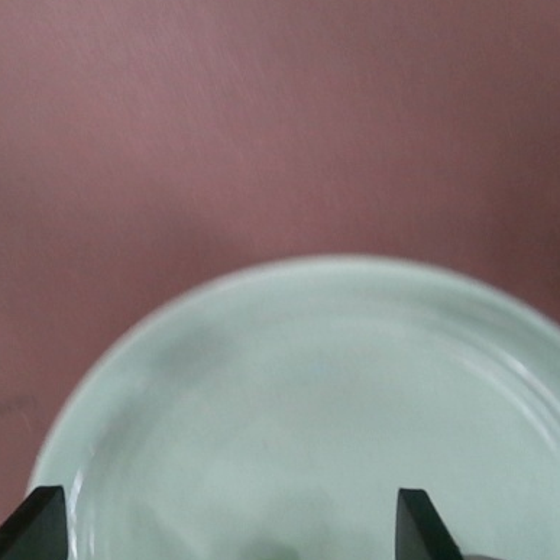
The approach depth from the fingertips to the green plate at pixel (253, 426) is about 2.3 cm.
